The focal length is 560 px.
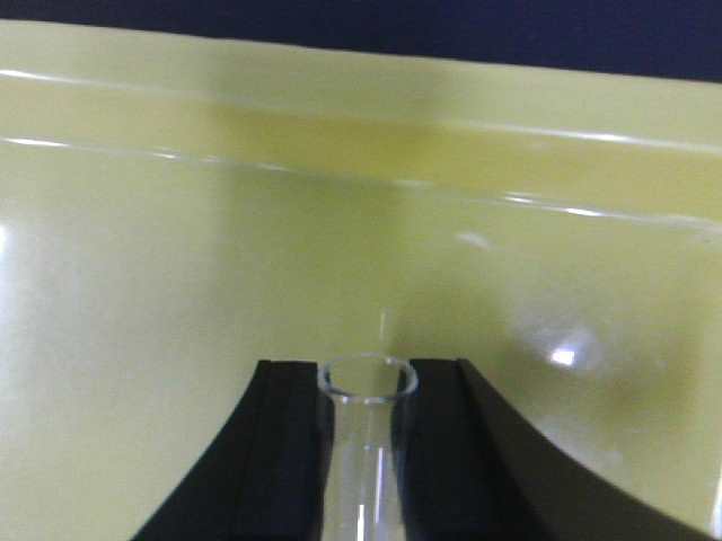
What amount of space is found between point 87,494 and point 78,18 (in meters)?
0.14

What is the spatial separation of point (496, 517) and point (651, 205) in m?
0.10

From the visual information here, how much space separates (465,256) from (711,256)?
6.1 centimetres

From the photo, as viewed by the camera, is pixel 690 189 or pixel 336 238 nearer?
pixel 690 189

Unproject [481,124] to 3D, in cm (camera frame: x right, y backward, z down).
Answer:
(2.7, -12.3, -2.8)

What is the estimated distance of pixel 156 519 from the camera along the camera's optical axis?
69 millimetres

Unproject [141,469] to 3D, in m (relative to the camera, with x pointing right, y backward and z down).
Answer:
(-0.065, -0.169, 0.065)

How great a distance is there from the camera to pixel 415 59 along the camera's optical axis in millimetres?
127

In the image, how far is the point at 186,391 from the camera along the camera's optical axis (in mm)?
168

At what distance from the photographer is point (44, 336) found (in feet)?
0.57

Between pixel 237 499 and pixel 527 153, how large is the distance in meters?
0.09

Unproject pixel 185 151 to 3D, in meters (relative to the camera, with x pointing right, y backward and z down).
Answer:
(-0.050, -0.163, -0.030)

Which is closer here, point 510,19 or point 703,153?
point 703,153

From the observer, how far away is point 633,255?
145 millimetres

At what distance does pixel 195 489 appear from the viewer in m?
0.07

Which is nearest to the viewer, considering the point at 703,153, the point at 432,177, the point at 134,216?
the point at 703,153

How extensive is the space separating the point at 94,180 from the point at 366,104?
0.09 metres

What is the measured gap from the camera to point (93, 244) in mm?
172

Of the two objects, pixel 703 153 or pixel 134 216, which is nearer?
pixel 703 153

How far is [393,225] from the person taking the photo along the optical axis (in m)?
0.16

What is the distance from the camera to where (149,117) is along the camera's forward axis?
0.490ft

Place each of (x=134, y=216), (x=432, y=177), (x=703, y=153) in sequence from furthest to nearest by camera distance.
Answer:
1. (x=134, y=216)
2. (x=432, y=177)
3. (x=703, y=153)

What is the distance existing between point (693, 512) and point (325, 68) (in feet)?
0.48
